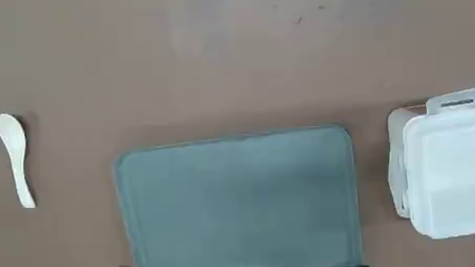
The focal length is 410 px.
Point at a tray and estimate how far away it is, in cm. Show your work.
Location: (243, 212)
Opposite edges: (126, 229), (356, 200)
Size in the image = sqrt((356 - 126)^2 + (229 - 200)^2) = 232 px
Actual size: about 35.3 cm
Distance = focal length * actual size / size in the image = 410 * 35.3 / 232 = 62.4 cm
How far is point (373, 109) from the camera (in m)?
0.580
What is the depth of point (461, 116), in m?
0.457
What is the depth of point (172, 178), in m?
0.603
